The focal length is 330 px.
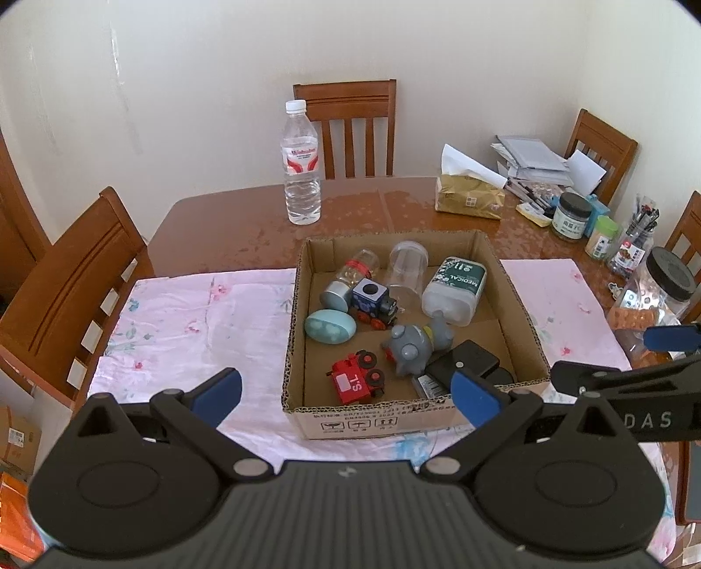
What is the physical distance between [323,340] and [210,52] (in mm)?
1209

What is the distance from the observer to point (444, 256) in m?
0.454

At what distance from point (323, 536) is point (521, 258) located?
55.1 centimetres

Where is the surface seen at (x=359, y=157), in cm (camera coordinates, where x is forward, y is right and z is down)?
(123.4, 5.1, -54.9)

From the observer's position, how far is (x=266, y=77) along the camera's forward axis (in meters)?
1.010

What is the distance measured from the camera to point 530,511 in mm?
42

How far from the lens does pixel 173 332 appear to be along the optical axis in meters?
0.406

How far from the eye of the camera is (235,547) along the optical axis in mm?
37

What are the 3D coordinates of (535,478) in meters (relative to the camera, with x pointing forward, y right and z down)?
(0.050, 0.038, 0.037)

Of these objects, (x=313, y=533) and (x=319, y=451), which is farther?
(x=319, y=451)

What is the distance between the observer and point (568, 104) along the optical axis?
1.077m

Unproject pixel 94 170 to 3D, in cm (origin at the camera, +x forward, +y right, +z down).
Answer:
(114.5, -122.4, -60.4)

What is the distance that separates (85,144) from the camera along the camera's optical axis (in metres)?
1.039

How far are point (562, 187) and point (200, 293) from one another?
1224 millimetres

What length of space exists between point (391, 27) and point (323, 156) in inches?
23.49

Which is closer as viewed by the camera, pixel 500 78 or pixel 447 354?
pixel 447 354

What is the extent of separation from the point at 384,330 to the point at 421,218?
0.282m

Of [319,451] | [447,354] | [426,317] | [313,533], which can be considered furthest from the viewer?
[426,317]

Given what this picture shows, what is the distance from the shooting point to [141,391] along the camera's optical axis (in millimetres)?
340

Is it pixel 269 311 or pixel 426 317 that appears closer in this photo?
pixel 426 317

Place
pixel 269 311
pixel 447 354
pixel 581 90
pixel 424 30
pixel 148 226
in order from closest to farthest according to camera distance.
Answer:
pixel 447 354
pixel 269 311
pixel 424 30
pixel 581 90
pixel 148 226

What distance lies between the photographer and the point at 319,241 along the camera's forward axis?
0.429 meters

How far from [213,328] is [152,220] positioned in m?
1.335
